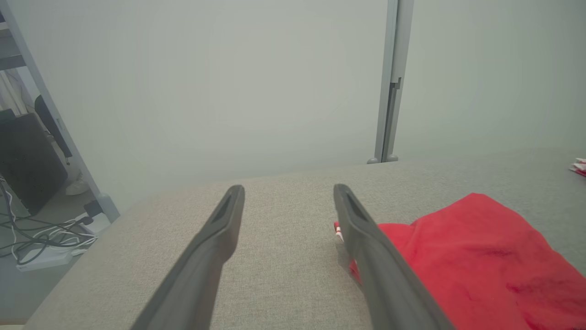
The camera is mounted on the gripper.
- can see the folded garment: yes
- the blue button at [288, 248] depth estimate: can't see any blue button
